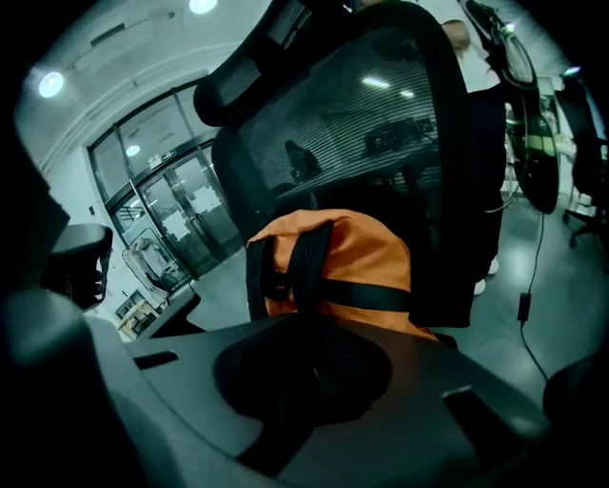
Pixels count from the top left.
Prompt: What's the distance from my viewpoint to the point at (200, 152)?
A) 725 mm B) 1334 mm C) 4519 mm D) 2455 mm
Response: D) 2455 mm

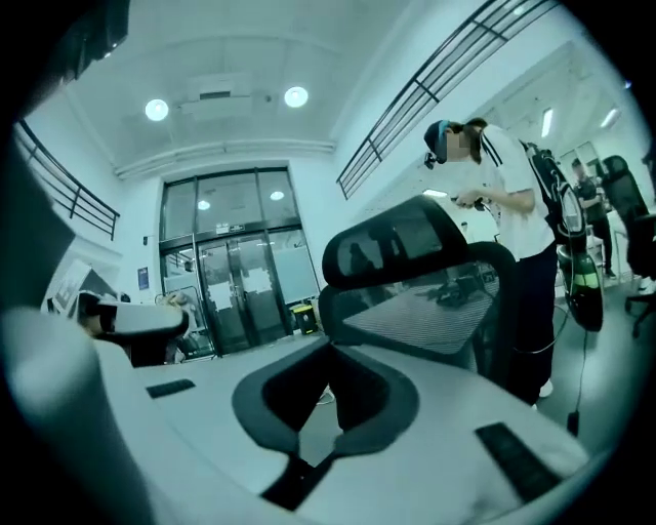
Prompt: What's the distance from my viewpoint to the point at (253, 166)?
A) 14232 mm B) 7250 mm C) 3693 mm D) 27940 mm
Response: C) 3693 mm

